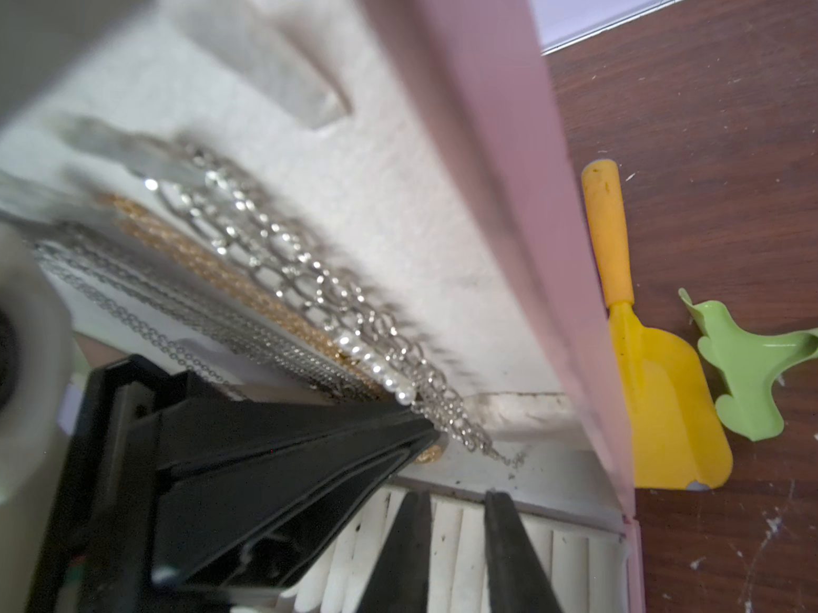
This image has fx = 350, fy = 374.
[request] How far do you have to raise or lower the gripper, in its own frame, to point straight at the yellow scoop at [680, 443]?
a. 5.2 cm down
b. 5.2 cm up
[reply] a. 5.2 cm down
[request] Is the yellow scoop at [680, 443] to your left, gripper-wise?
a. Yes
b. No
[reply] b. No
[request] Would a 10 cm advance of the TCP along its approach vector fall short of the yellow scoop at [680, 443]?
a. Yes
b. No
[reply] b. No
